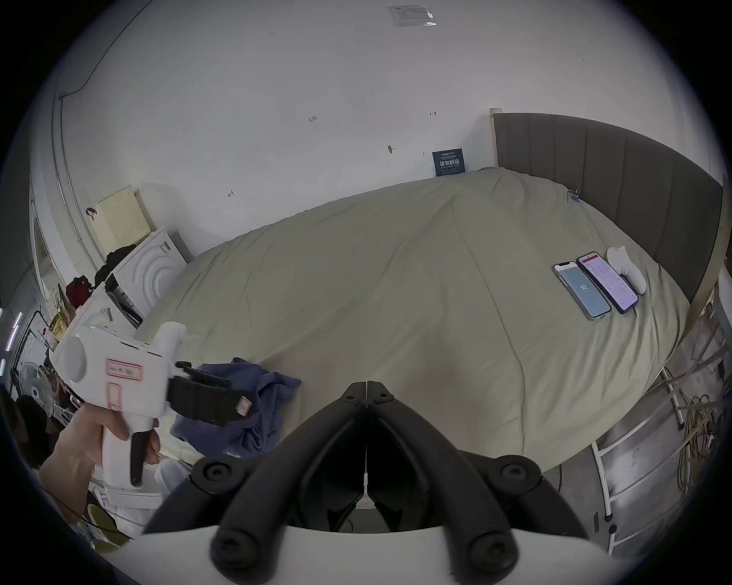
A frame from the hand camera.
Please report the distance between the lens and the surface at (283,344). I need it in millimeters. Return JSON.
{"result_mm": 379}

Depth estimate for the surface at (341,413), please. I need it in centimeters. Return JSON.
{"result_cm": 7.7}

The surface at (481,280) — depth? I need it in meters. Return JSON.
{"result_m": 0.368}

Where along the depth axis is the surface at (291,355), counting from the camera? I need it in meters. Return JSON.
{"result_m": 0.357}

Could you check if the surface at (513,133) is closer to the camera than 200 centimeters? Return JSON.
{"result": true}

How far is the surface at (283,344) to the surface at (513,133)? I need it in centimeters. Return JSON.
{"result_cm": 118.9}

